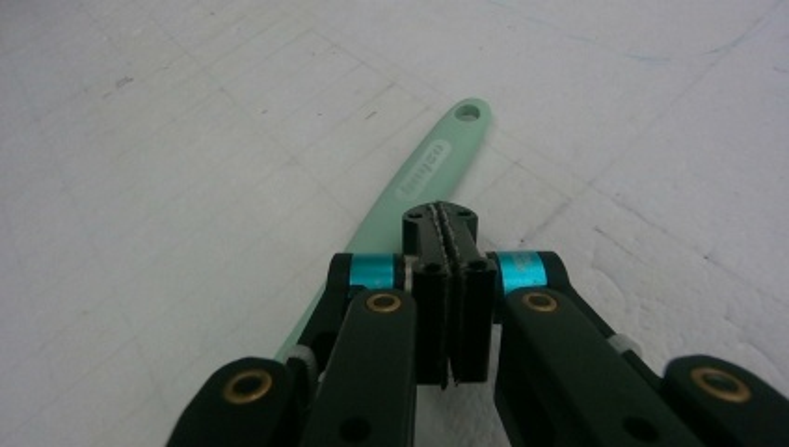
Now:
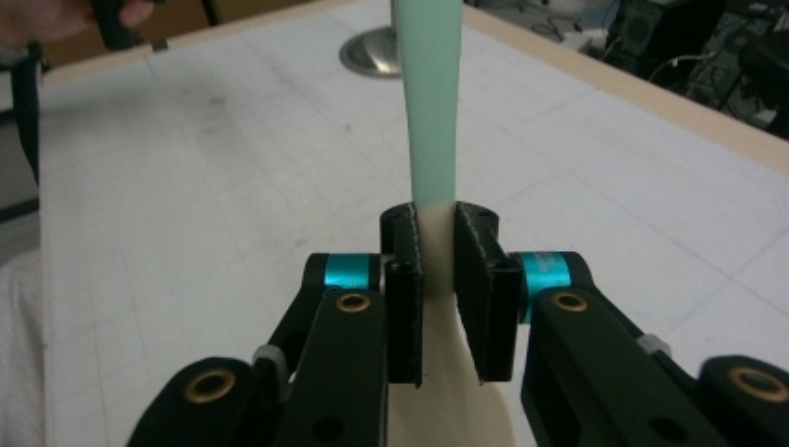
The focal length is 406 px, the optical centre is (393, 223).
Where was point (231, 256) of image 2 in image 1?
[20, 117]
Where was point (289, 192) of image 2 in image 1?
[113, 22]
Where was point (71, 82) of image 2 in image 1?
out of view
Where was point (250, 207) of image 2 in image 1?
[56, 52]
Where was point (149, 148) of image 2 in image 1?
out of view
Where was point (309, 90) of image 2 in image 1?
out of view
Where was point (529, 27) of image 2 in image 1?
out of view
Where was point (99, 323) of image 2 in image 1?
out of view
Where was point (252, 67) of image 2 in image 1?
out of view
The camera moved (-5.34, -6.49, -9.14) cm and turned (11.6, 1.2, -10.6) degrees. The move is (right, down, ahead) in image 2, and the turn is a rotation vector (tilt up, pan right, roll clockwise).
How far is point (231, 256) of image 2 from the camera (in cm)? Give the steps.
Same point in image 1: (20, 117)
Lens distortion: small
Corrected for the turn = (20, 117) rotated by (-11.6, -1.2, 10.6) degrees = (40, 135)
Disparity in x = 40 - 231 = -191 px
Pixels from centre = 40 - 393 = -353 px
Depth = (focal length * move right - pixels from centre * move ahead) / disparity = (406 * (-5.34) - (-353) * (-9.14)) / (-191) = (-2168.04 - 3226.42) / (-191) = -5394.46 / (-191) = 28.2 cm
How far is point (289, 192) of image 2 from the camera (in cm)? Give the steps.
Same point in image 1: (113, 22)
Lens distortion: small
Corrected for the turn = (113, 22) rotated by (-11.6, -1.2, 10.6) degrees = (157, 70)
Disparity in x = 157 - 289 = -132 px
Pixels from centre = 157 - 393 = -236 px
Depth = (focal length * move right - pixels from centre * move ahead) / disparity = (406 * (-5.34) - (-236) * (-9.14)) / (-132) = (-2168.04 - 2157.04) / (-132) = -4325.08 / (-132) = 32.8 cm
